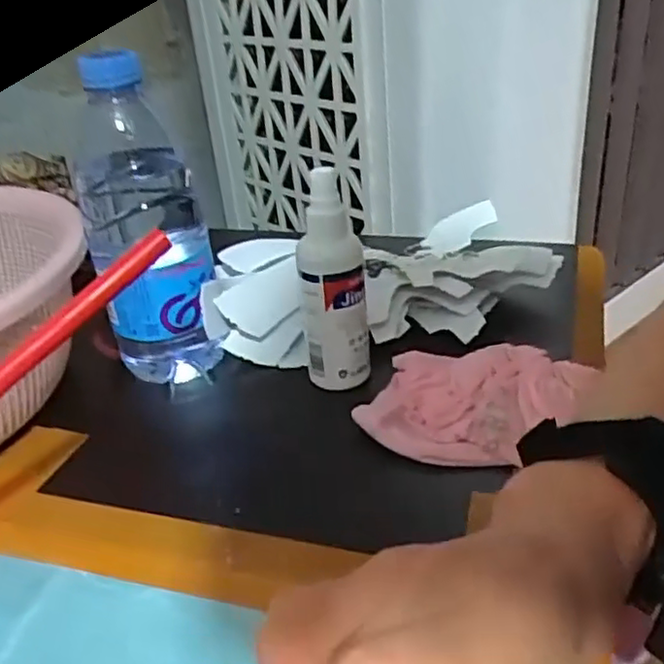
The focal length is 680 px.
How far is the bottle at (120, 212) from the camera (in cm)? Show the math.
Opposite edges: (93, 52), (189, 382)
True size ~ 21.0 cm
Apparent size = sqrt((189 - 93)**2 + (382 - 52)**2) = 344 px
Depth = focal length * true size / apparent size = 680 * 21.0 / 344 = 41.5 cm
